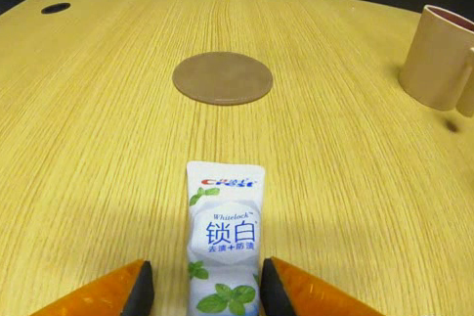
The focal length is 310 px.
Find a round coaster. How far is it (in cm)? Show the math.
Position in the image: (220, 77)
Endpoints: (172, 78), (272, 78)
Span in the image = 272 − 172 = 100 px
Real span ≈ 8.5 cm
Depth = focal length × real span ÷ span in the image = 310 × 8.5 ÷ 100 = 26.4 cm
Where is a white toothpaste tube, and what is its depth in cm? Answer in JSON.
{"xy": [225, 185], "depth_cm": 16.9}
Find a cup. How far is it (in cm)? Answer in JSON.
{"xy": [454, 55], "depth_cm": 20.0}
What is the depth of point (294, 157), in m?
0.197
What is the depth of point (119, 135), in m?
0.207
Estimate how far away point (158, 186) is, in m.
0.178
